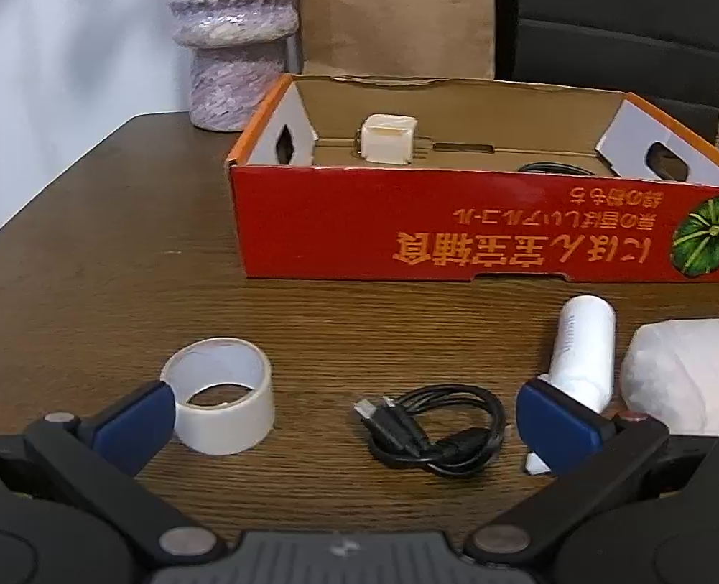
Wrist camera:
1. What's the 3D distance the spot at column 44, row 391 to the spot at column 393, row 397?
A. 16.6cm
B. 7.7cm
A. 16.6cm
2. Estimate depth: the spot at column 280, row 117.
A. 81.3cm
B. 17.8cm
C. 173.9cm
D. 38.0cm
D. 38.0cm
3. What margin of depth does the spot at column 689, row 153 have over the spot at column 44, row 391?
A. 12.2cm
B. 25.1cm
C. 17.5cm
A. 12.2cm
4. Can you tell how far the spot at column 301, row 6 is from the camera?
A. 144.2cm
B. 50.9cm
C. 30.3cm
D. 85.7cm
B. 50.9cm
